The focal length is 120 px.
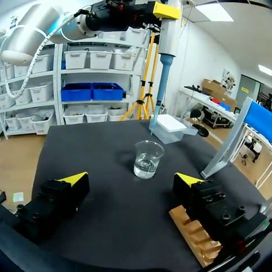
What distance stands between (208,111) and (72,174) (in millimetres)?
3418

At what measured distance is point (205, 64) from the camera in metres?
2.446

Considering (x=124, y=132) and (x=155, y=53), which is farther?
(x=155, y=53)

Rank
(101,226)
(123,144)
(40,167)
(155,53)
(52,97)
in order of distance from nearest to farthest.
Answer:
(101,226) < (40,167) < (123,144) < (52,97) < (155,53)

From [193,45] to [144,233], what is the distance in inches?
129.79

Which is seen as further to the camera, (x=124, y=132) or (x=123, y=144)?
(x=124, y=132)

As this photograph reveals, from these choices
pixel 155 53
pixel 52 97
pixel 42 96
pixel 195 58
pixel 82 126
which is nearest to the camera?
pixel 82 126

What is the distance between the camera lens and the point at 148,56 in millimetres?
1321

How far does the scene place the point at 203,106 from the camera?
293.6 centimetres

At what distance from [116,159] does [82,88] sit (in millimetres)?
1780

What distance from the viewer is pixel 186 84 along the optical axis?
2577 mm

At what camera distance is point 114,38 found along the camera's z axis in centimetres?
114.9

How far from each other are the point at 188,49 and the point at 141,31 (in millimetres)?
1576

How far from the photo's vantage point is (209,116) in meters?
2.799

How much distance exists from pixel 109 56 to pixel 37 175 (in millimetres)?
1435

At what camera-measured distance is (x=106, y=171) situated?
0.979 ft

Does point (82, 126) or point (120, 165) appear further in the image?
point (82, 126)

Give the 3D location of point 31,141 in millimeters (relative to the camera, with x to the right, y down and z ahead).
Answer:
(-1558, 104, 1278)

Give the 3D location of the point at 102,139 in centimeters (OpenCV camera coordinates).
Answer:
(-11.7, 1.1, 41.4)

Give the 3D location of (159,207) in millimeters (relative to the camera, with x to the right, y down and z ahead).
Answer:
(54, 160, 231)

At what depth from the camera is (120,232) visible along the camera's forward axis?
17.0 cm

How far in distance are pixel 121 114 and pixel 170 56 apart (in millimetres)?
1890

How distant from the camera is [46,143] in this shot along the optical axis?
1.093 ft
